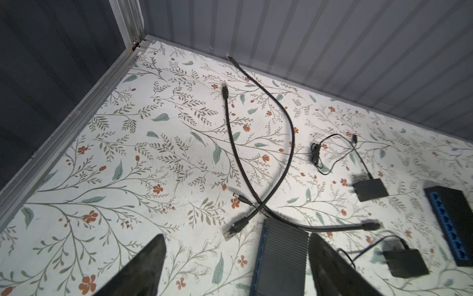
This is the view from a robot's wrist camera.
To avoid the switch at (281, 250), does the gripper go right or left?
=> left
The spot occupied by the switch at (281, 250) is where the plug at (232, 230) needs to end up; what move in the camera's left/right, up/down and forward/back directions gets it there?
=> 71 mm to the right, 22 mm down, 13 mm back
